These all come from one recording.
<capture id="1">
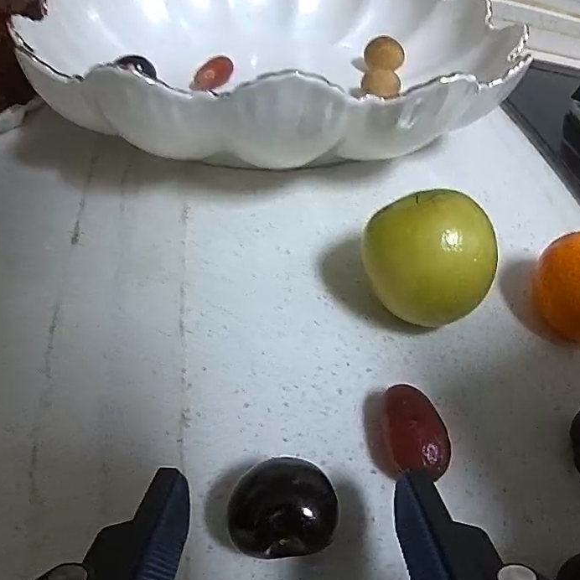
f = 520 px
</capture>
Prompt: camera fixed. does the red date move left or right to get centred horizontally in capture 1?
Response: left

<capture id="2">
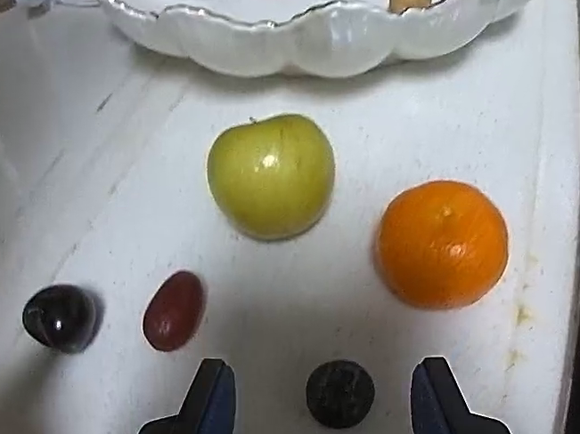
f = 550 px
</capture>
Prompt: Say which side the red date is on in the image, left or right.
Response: left

